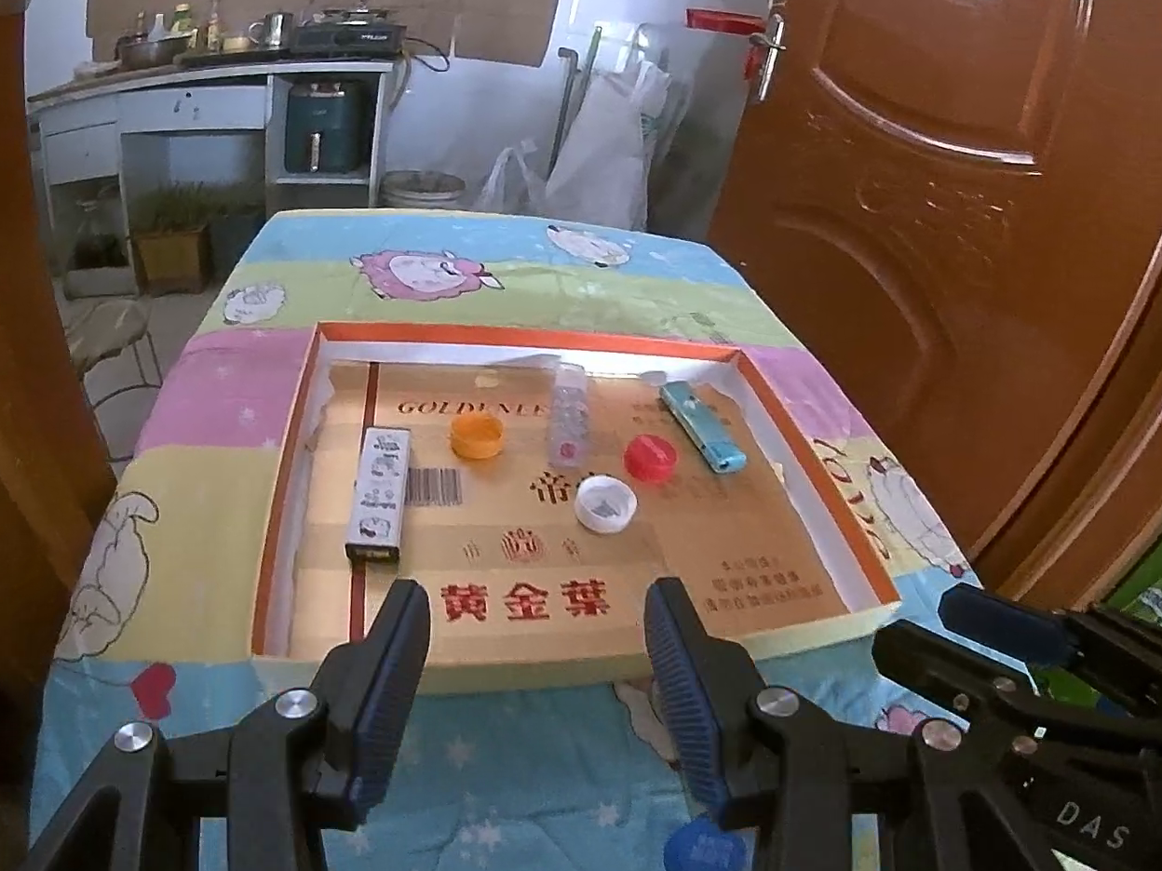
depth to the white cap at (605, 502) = 11 inches.
